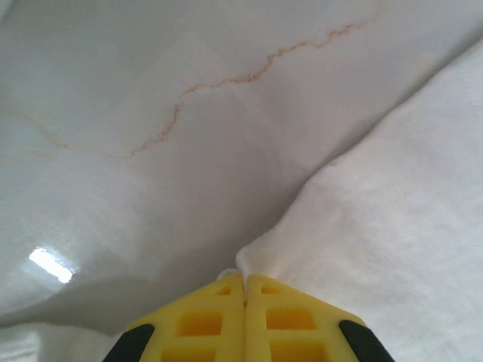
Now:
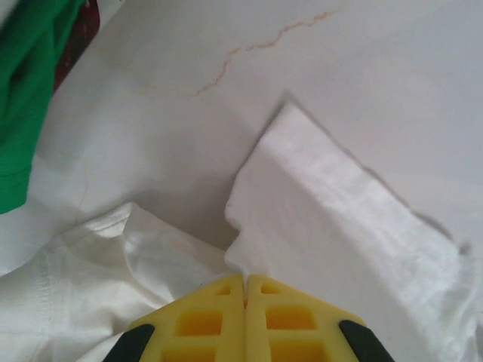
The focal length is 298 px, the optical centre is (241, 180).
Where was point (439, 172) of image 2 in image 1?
out of view
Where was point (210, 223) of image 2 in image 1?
hidden
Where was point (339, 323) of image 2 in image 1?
on the gripper
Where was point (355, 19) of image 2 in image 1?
[398, 35]
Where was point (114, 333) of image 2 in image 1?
out of view
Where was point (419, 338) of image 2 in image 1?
out of view
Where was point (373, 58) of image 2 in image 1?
[423, 98]
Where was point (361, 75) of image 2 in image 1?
[399, 125]
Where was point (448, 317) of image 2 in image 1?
out of view
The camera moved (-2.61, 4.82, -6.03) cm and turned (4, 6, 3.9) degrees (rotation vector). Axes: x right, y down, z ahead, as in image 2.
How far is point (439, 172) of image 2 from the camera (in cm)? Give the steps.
In image 1: out of view, so can't triangulate
Estimated depth ≈ 20.5 cm
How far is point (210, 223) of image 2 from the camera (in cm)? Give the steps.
In image 1: hidden, so can't triangulate
Estimated depth ≈ 17.0 cm
